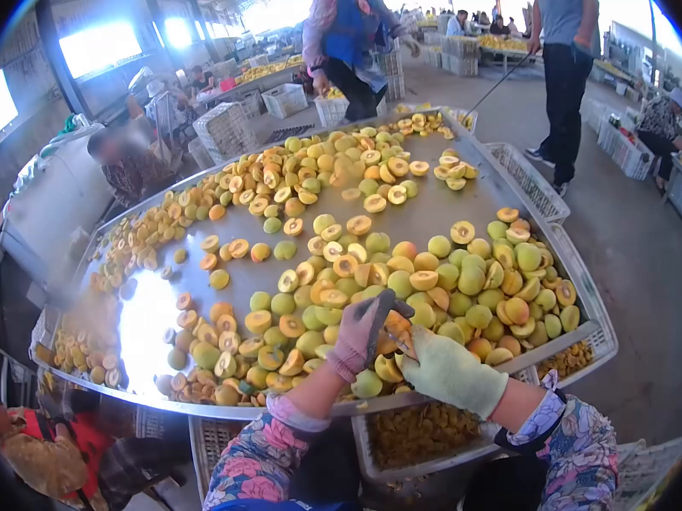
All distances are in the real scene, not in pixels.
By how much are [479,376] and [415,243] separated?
0.490m

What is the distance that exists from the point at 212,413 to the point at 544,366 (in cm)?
90.6

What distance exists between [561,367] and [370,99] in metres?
1.574

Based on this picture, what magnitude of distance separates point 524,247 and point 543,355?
0.248 meters

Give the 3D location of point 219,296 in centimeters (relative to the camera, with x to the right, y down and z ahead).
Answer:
(-34.7, 11.8, 68.5)

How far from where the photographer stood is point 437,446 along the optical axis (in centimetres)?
54.1

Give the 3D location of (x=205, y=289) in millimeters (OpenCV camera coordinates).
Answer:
(-414, 105, 716)

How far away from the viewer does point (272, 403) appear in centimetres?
30.8

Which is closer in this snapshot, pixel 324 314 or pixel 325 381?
pixel 325 381

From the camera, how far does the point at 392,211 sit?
2.472 feet

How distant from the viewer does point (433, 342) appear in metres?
0.296

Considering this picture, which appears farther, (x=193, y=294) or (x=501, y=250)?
(x=193, y=294)

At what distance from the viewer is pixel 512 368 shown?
1.192ft

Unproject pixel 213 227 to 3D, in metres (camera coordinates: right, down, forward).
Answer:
(-0.482, -0.105, 0.904)

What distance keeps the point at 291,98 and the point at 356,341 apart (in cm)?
279.4

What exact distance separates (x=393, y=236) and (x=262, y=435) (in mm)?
599

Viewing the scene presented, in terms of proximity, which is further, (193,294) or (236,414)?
(193,294)

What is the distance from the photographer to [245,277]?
719 millimetres

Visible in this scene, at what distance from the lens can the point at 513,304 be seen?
42.7 cm

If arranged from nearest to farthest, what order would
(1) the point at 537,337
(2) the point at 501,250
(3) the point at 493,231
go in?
1. (1) the point at 537,337
2. (2) the point at 501,250
3. (3) the point at 493,231

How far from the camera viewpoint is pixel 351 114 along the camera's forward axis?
1.482 m

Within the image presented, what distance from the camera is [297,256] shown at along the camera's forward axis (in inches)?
29.55

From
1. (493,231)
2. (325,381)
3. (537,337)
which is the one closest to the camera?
(325,381)
